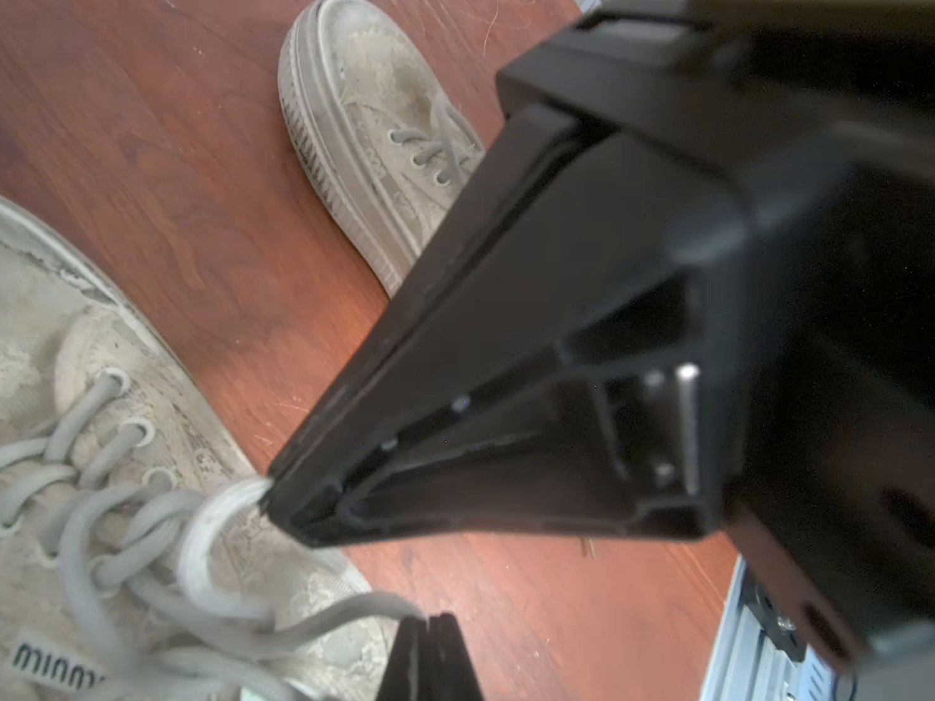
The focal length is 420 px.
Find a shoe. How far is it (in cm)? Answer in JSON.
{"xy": [391, 150], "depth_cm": 21.1}
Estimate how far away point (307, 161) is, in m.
0.229
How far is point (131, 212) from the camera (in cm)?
18.7
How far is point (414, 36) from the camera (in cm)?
32.6
